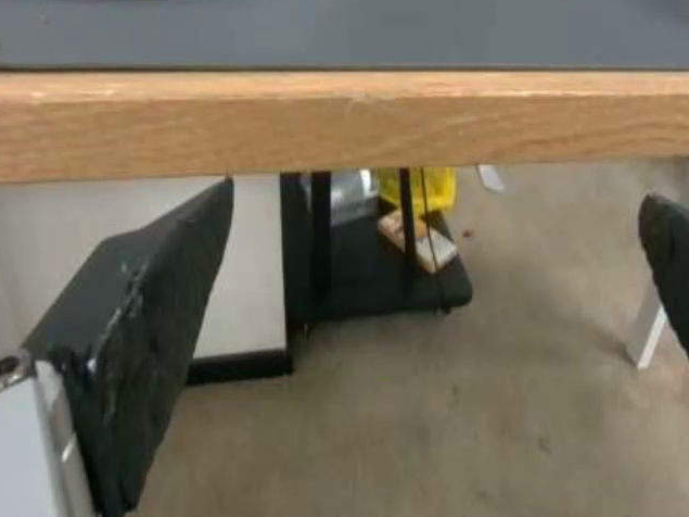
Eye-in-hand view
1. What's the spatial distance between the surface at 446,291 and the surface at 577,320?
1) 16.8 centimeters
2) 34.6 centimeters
2)
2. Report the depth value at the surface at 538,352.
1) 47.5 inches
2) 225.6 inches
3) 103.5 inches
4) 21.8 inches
1)
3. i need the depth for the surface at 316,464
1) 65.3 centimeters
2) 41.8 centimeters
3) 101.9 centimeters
3)
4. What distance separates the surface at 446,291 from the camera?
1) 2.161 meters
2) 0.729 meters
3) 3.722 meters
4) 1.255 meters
4)
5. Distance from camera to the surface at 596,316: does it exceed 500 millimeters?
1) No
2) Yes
2)
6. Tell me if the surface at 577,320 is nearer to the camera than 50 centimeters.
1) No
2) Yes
1)
